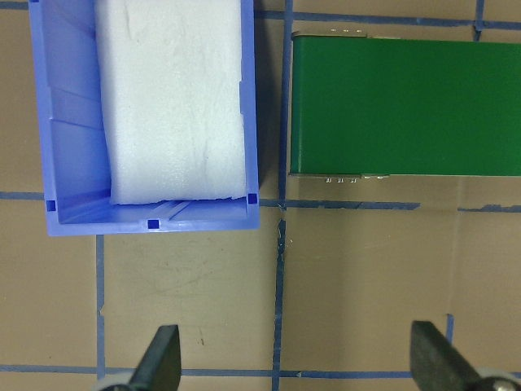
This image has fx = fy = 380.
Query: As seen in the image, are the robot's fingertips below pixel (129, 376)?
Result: No.
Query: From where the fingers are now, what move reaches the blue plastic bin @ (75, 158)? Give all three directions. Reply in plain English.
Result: 209 mm to the left, 71 mm up and 241 mm forward from the fingertips.
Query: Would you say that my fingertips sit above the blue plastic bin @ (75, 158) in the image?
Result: No.
